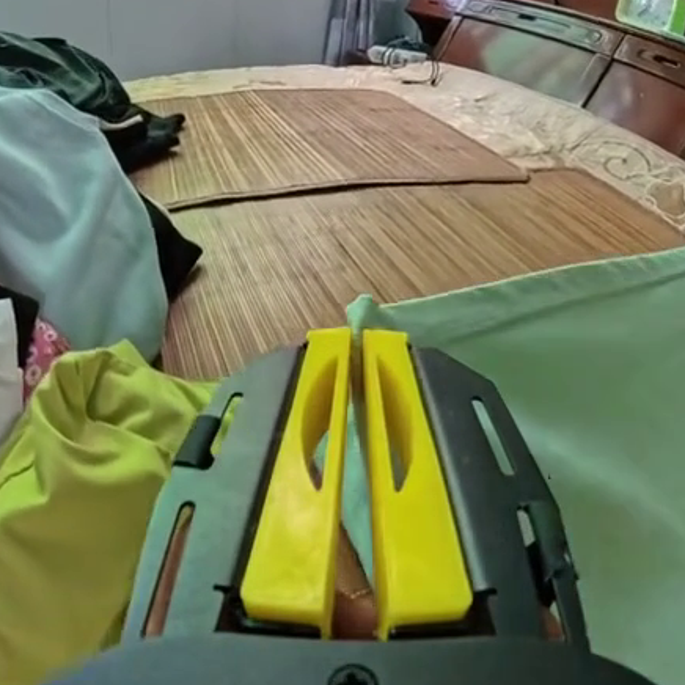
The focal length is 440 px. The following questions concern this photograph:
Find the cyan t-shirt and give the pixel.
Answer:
(662, 423)

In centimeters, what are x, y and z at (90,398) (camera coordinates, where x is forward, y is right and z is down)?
(29.3, -18.5, 4.1)

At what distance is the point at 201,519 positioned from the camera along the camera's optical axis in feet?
0.239

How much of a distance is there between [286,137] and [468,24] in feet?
4.126

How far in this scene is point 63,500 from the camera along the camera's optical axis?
209mm

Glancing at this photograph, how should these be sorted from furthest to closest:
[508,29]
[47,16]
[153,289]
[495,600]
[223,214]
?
[47,16] > [508,29] > [223,214] > [153,289] > [495,600]

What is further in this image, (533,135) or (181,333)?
(533,135)

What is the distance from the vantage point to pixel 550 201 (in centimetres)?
79.9

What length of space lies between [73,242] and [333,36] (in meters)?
2.482

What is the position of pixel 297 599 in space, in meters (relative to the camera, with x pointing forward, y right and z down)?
(0.062, -0.007, 0.040)

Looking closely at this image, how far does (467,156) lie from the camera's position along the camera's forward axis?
3.060ft

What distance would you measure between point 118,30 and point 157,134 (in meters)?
1.763

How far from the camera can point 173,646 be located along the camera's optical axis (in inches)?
1.95

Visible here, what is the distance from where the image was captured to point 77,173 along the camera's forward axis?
1.355 feet

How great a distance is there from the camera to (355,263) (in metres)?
0.572

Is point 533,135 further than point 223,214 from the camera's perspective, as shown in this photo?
Yes

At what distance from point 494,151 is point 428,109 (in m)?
0.362

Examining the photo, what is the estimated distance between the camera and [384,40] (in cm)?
220.7
